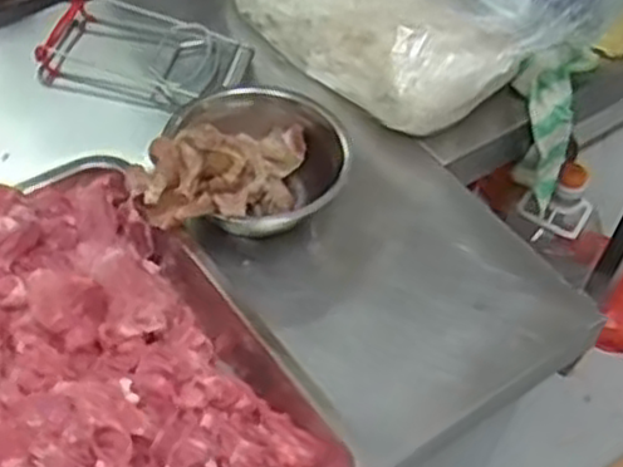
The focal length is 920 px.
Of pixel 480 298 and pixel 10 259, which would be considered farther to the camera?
pixel 480 298

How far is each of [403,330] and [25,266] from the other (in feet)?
0.91

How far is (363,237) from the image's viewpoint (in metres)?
0.75

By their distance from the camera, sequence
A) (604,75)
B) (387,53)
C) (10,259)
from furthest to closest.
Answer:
(604,75) → (387,53) → (10,259)

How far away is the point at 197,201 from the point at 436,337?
205mm

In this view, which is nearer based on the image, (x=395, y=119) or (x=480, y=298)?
(x=480, y=298)

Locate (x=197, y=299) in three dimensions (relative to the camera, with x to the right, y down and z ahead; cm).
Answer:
(-8.3, 4.8, 66.4)

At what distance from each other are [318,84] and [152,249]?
0.809 ft

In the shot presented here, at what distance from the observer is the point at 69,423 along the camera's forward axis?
20.54 inches

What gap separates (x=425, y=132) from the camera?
81.5 centimetres

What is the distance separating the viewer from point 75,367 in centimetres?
58.0

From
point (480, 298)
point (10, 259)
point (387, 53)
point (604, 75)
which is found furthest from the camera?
point (604, 75)

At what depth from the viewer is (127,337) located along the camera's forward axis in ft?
1.99

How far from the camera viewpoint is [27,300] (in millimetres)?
601

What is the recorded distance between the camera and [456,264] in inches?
29.09

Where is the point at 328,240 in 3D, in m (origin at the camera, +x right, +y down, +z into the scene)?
(0.013, 0.006, 0.745)

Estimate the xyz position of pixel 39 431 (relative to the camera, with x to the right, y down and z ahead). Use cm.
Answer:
(-15.5, 11.3, 51.6)

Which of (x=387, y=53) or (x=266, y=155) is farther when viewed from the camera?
(x=387, y=53)

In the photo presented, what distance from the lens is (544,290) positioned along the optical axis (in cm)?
72.6

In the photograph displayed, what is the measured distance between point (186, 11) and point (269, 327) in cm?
43.8

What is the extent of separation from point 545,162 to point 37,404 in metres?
0.54

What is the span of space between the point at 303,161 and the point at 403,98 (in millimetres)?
113

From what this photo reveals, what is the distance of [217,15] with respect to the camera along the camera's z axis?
97.3 centimetres
